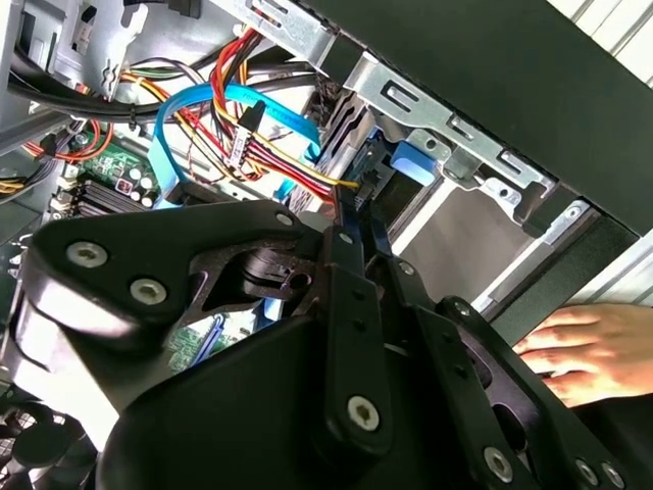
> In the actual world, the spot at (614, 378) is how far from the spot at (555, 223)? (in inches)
The distance is about 12.0 in.
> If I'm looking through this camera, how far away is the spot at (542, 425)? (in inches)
The camera is 3.5 in from the spot at (542, 425).
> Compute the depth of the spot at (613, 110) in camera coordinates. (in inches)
Somewhere near 4.9 in.
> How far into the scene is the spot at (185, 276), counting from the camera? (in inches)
Depth: 3.0 in.
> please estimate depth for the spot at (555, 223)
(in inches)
Roughly 5.9 in from the viewpoint.
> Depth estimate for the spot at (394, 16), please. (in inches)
Roughly 4.4 in from the viewpoint.
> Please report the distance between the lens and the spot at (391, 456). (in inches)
I'd estimate 2.7 in.
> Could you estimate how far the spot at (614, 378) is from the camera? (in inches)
Its depth is about 14.3 in.
